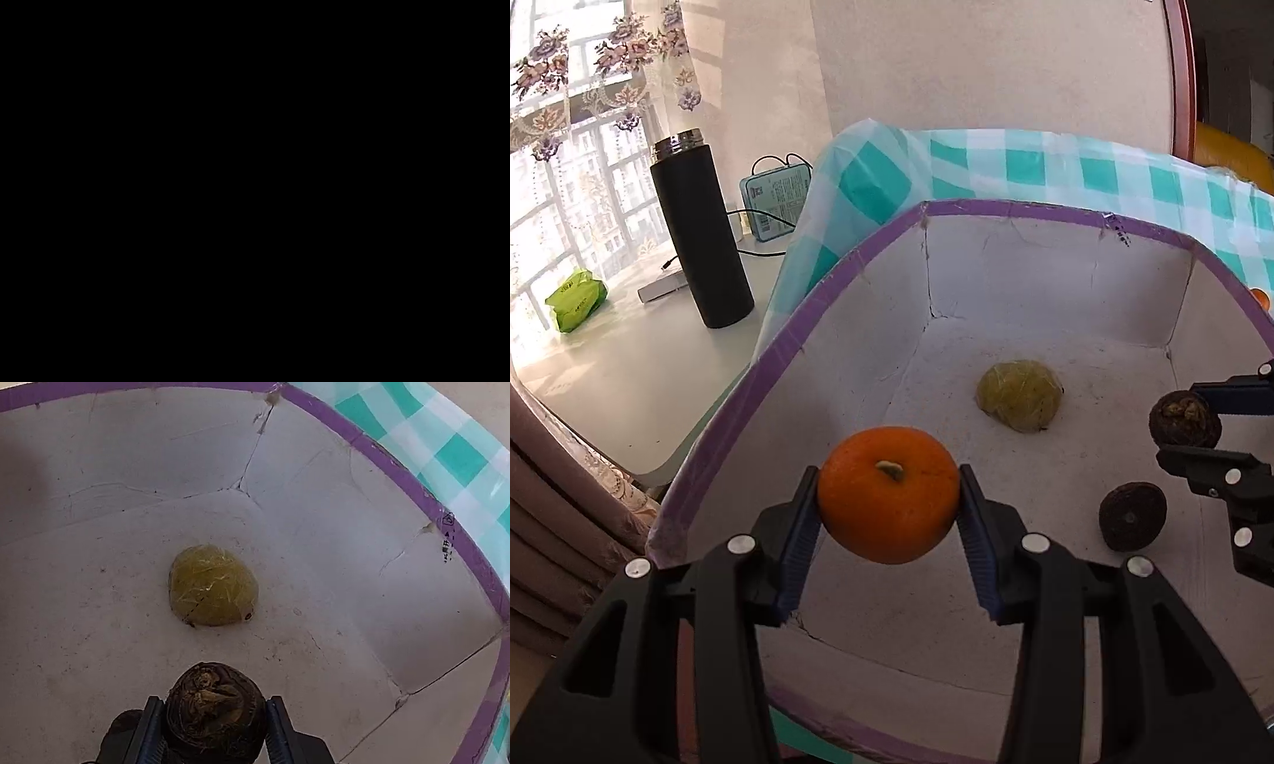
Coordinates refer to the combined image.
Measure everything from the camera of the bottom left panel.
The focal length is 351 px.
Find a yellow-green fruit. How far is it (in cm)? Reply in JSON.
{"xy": [212, 586], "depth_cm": 21.7}
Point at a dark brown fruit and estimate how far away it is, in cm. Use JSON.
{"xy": [215, 732], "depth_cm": 10.7}
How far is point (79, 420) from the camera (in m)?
0.183
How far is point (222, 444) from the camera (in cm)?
25.9
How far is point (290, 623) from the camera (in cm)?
24.7
